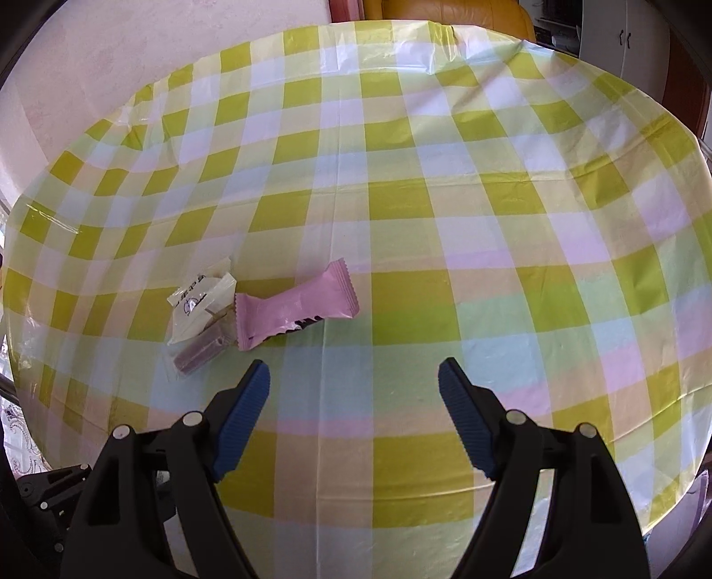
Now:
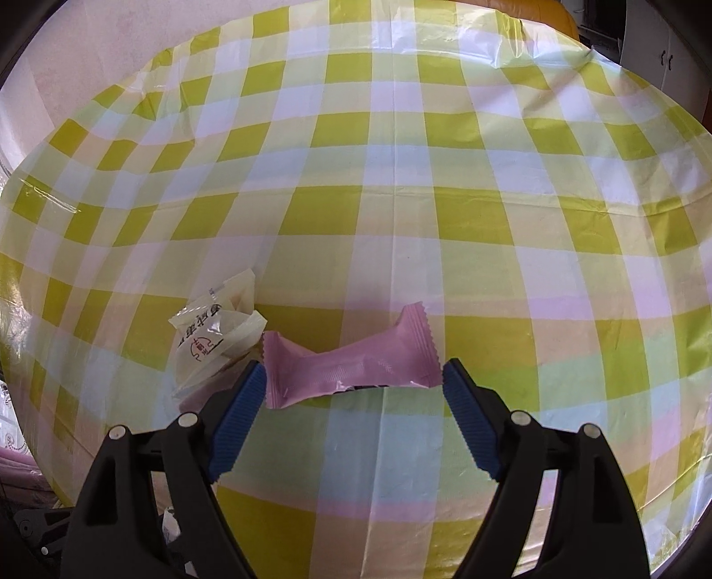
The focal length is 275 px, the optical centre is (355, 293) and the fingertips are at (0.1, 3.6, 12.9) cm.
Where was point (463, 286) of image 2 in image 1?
[389, 250]
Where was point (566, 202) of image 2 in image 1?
[487, 178]
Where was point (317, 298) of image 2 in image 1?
[275, 271]
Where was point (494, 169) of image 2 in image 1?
[421, 161]
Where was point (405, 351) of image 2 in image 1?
[332, 291]
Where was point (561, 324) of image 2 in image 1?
[480, 271]
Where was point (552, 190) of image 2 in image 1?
[474, 170]
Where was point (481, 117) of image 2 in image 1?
[413, 120]
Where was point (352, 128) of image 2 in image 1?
[305, 144]
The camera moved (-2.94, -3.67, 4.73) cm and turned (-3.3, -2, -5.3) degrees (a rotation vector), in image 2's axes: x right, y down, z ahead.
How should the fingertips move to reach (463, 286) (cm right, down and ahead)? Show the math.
Match in image 1: (389, 250)
Lens distortion: too large to triangulate
Depth: about 15.5 cm
Right of the camera: about 6.5 cm
Down from the camera: about -0.4 cm
Offset = (right, down, depth) - fingertips = (6.5, -0.4, 15.5) - (0.1, 3.6, 12.9) = (6.4, -4.0, 2.6) cm
Between the fingers? no
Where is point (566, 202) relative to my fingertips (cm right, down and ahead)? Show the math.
Match in image 1: (487, 178)
Lens distortion: too large to triangulate
Depth: about 17.2 cm
Right of the camera: about 17.9 cm
Down from the camera: about -7.7 cm
Offset = (right, down, depth) - fingertips = (17.9, -7.7, 17.2) - (0.1, 3.6, 12.9) = (17.8, -11.3, 4.3) cm
Between the fingers? no
